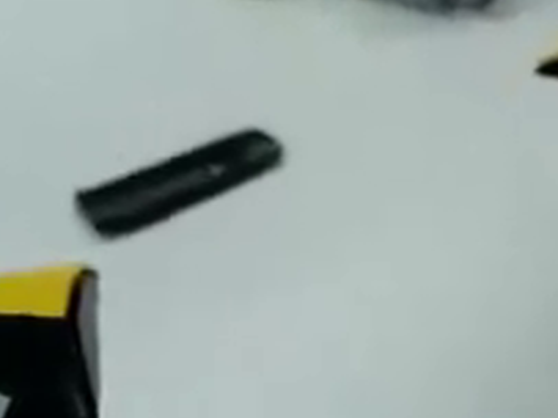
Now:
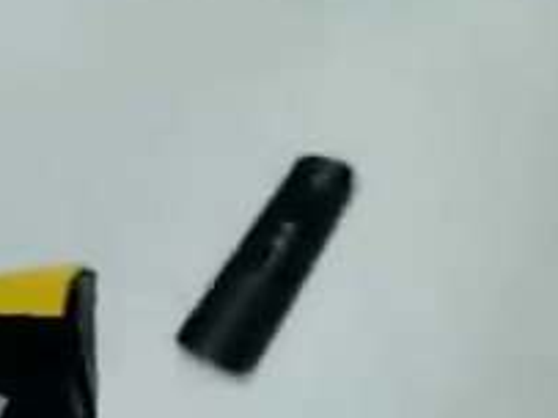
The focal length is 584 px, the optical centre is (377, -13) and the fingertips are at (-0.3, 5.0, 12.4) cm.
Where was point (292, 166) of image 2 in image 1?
[238, 133]
